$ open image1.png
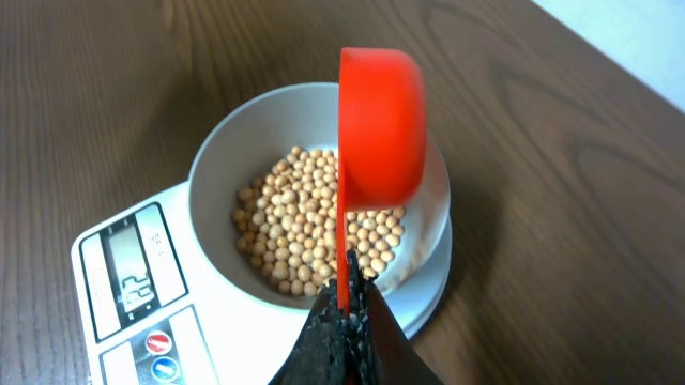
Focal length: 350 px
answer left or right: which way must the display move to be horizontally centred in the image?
right

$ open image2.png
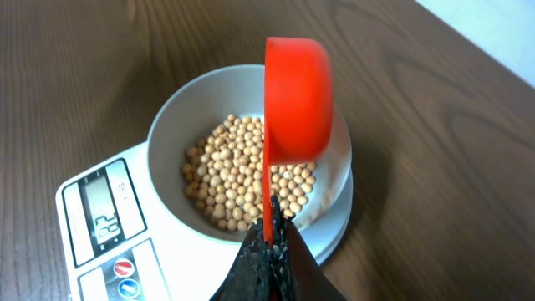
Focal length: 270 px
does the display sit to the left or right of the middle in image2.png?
left

